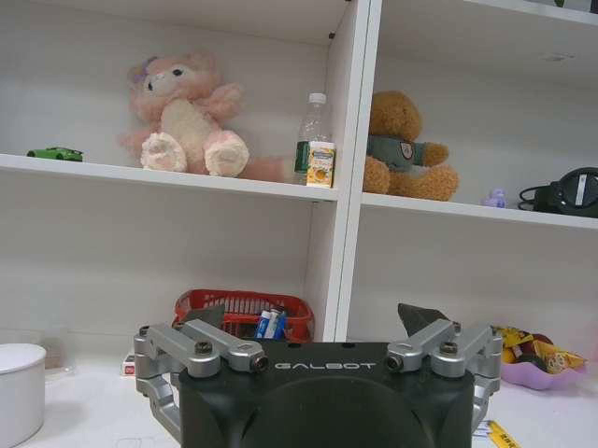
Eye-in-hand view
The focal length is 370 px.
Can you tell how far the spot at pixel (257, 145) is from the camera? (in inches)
31.4 in.

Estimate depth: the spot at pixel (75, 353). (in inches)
26.7 in.

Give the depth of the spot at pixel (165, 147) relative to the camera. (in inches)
23.3 in.

